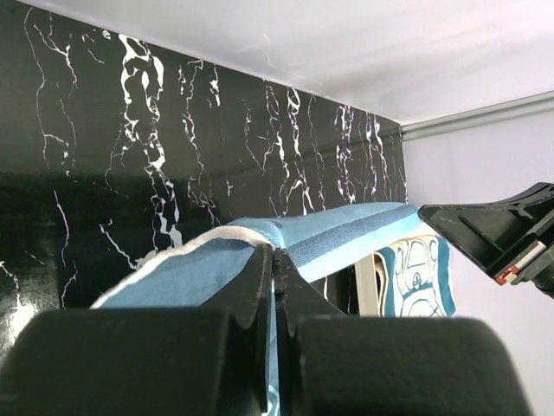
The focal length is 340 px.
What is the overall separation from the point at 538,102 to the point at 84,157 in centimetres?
74.3

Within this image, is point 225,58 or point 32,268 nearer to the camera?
point 32,268

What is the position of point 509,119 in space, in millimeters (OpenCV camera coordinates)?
(458, -182, 662)

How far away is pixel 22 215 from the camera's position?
220mm

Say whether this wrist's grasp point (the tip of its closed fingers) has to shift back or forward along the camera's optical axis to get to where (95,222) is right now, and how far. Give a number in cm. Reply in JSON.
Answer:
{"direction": "forward", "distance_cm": 10.5}

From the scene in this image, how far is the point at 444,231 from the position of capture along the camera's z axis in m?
0.324

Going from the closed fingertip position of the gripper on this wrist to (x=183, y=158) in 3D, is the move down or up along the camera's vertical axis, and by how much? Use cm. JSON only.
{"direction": "up", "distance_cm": 6.9}

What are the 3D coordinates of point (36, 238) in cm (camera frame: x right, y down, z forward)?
(-16.3, 1.9, 22.5)

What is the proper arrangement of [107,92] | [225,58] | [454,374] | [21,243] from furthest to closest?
[225,58], [107,92], [21,243], [454,374]

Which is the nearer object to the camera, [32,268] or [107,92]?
[32,268]

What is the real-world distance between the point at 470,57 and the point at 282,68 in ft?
0.757

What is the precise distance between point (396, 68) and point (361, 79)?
4.8 centimetres

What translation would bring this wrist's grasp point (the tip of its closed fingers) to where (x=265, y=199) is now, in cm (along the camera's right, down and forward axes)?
(-1.3, -3.3, 24.8)

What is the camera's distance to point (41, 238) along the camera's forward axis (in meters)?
0.227

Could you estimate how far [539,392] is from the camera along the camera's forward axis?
2.202ft

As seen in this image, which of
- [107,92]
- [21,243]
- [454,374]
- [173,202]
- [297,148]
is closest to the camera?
[454,374]

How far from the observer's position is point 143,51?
293 millimetres

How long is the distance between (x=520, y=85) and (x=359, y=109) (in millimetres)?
255

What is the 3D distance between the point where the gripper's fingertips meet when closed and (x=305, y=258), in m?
0.036

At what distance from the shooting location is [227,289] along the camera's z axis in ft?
0.299

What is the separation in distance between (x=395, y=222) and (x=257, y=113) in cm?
20.6

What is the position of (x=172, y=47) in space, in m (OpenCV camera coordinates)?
(-0.098, -0.152, 0.312)

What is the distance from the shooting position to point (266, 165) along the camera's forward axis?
40.1cm

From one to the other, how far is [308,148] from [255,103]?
108mm

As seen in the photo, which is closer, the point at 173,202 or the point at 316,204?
the point at 173,202

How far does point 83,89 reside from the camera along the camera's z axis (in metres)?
0.253

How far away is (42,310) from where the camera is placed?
23.2 centimetres
